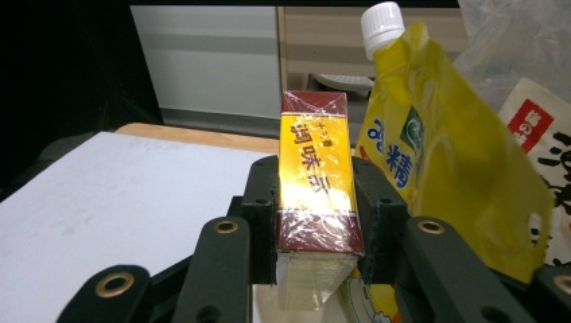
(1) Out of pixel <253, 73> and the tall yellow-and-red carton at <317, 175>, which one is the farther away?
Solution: pixel <253, 73>
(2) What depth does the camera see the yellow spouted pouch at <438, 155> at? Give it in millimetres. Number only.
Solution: 107
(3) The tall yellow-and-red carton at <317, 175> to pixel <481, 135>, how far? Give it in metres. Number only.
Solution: 0.052
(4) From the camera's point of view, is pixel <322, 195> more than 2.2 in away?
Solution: Yes.
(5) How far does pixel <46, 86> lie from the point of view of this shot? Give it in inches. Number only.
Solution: 48.2
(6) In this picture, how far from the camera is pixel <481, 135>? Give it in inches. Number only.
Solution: 3.5
